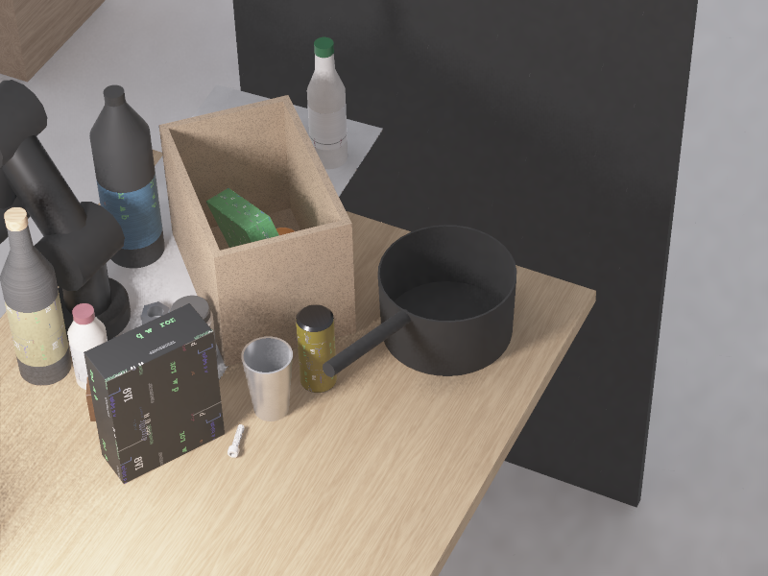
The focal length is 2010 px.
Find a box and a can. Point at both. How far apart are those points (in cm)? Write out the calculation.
Box: at (156, 393), depth ≈ 269.2 cm
Can: at (315, 347), depth ≈ 281.2 cm
Gap in the image plane ≈ 21.7 cm
Depth gap = 281.2 - 269.2 = 12.0 cm
Straight-line distance = √(gap in the image plane² + depth gap²) = √(21.7² + 12.0²) = 24.8 cm
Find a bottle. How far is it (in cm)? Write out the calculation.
Pixel: (327, 108)
Opposite edges: (307, 104), (345, 102)
Size in the image = √((345 - 307)² + (104 - 102)²) = 38 px
Actual size ≈ 5.8 cm
Distance = focal length × actual size / size in the image = 2010 × 5.8 / 38 = 306.8 cm
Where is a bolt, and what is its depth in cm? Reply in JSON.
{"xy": [236, 443], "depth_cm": 280.4}
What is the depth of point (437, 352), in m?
2.868
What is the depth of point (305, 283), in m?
2.859
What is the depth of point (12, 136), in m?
2.772
